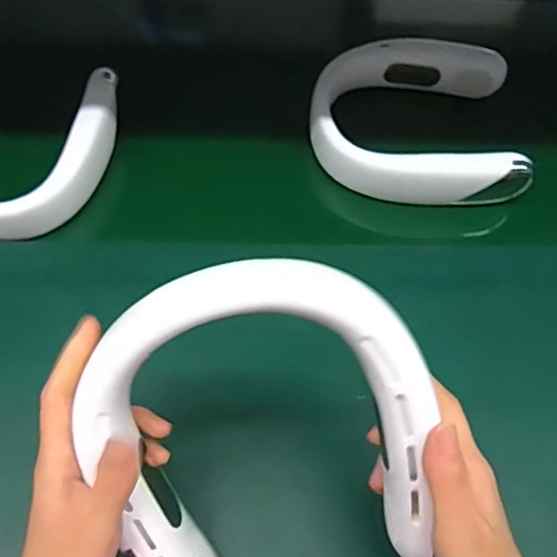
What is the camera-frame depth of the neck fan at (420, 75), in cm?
55.0
